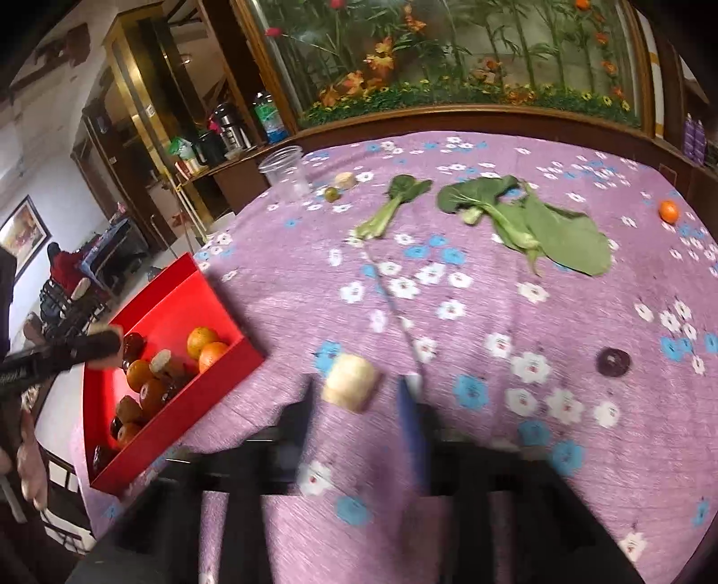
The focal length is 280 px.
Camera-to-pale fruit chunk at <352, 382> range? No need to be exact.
Somewhere near 16 cm.
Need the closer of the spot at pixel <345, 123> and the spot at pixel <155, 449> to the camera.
That's the spot at pixel <155, 449>.
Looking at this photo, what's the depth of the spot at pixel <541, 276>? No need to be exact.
Depth: 19 cm.
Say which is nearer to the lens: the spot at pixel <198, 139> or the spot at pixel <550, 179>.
The nearer one is the spot at pixel <550, 179>.
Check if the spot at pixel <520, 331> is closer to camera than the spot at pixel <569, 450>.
Nope.
